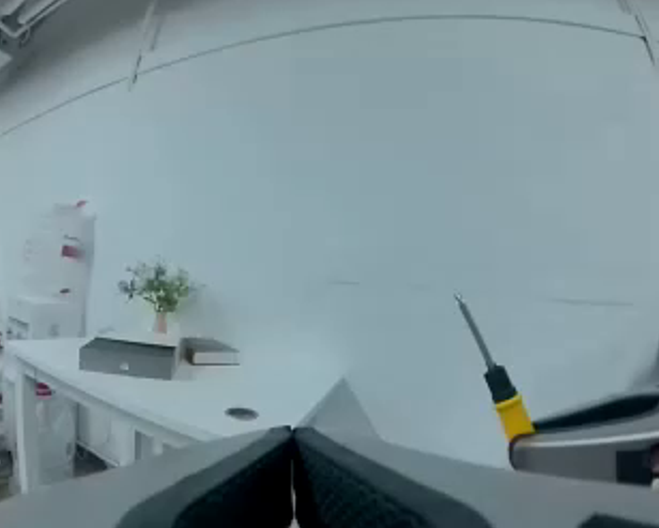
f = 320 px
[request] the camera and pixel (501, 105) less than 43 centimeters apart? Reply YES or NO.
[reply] NO
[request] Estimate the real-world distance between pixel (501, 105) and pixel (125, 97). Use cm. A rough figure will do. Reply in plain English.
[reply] The distance from pixel (501, 105) to pixel (125, 97) is 185 centimeters.
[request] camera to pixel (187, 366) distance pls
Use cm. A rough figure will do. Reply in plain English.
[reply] The camera sees pixel (187, 366) at a depth of 88 centimeters.
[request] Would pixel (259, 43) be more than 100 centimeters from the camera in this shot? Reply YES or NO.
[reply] YES
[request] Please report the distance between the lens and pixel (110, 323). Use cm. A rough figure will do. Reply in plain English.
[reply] In camera coordinates, pixel (110, 323) has a depth of 133 centimeters.
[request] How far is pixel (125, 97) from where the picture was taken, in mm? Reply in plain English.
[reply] The camera is separated from pixel (125, 97) by 1493 millimeters.
